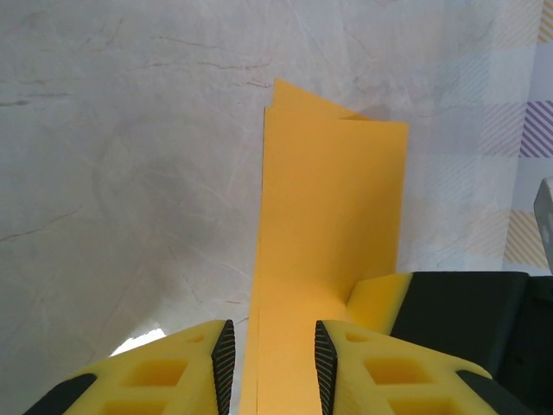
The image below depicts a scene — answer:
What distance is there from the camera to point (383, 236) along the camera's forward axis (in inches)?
7.84

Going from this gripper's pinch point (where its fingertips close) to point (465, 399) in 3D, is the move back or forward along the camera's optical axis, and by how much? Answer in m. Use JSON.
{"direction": "back", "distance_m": 0.039}

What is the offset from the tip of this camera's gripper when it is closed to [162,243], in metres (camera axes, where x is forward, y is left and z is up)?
(0.005, 0.032, 0.025)

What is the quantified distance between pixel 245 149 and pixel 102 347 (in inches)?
2.85

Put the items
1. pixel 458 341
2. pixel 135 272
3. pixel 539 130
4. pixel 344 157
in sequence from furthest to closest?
pixel 539 130, pixel 344 157, pixel 458 341, pixel 135 272

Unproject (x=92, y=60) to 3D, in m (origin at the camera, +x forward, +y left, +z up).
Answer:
(0.078, 0.041, 0.034)

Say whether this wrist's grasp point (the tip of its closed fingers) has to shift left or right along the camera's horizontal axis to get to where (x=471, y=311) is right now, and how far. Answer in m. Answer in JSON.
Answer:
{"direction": "right", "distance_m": 0.069}

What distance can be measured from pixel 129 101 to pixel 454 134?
264 mm

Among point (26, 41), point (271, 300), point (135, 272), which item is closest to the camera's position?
point (26, 41)

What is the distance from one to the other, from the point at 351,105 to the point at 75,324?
0.136m

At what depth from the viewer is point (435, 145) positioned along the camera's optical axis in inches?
9.54

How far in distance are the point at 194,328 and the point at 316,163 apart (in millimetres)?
87

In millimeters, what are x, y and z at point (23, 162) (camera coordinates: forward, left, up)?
(71, 53, 10)

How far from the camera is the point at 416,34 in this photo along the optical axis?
0.642 feet

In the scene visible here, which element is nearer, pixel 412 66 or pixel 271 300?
pixel 271 300

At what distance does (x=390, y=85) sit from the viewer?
0.182m

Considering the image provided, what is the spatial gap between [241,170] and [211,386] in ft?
0.222

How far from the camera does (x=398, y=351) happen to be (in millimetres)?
70

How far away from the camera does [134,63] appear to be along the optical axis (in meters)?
0.085

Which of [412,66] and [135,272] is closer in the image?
[135,272]

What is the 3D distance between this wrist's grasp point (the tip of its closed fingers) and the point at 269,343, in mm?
50

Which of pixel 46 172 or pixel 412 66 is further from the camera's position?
pixel 412 66

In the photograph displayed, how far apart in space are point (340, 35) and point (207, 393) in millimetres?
142

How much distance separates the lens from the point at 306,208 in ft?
0.471

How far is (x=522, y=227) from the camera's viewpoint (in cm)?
54.3

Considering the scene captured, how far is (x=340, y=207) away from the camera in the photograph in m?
0.162

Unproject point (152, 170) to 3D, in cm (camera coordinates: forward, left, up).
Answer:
(9.2, 3.2, 1.0)
